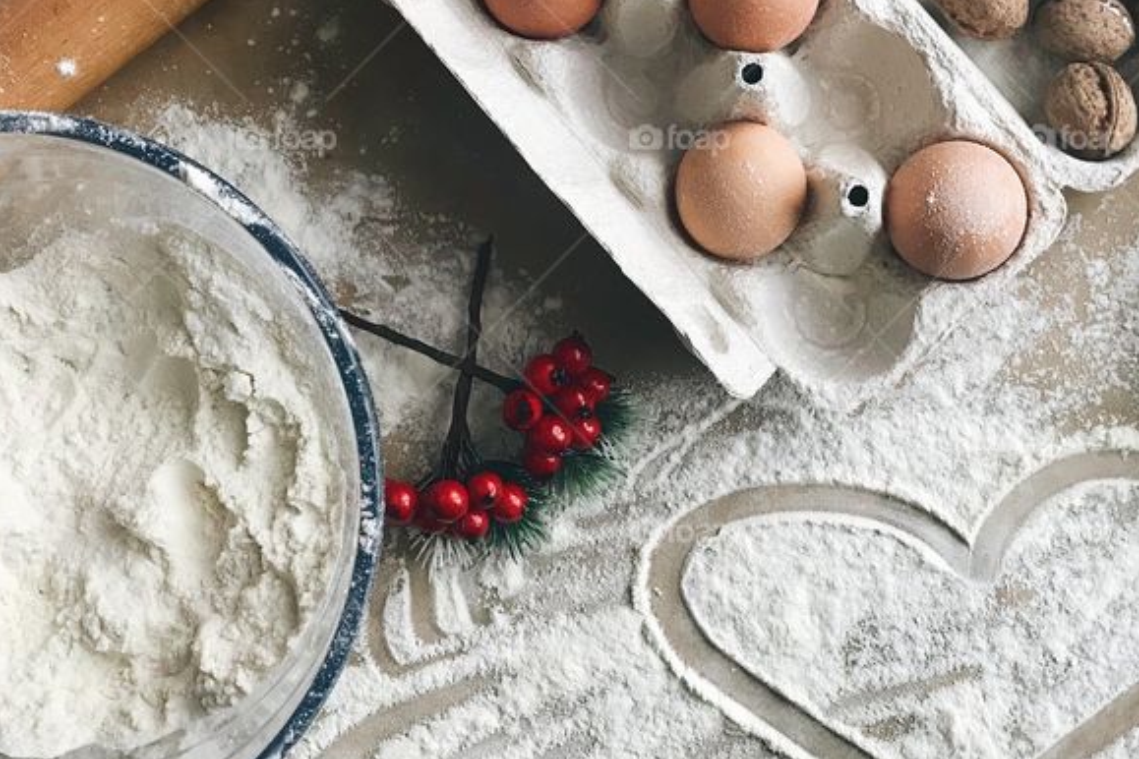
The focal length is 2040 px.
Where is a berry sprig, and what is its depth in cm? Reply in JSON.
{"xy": [536, 413], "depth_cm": 65.2}
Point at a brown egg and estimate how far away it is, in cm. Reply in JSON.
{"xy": [957, 211], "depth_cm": 62.2}
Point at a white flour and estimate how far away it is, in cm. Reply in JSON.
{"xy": [77, 494], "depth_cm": 61.1}
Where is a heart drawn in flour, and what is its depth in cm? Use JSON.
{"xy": [957, 628], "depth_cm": 69.2}
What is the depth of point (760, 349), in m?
0.647
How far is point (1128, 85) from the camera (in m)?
0.665
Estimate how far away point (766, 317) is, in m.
0.653
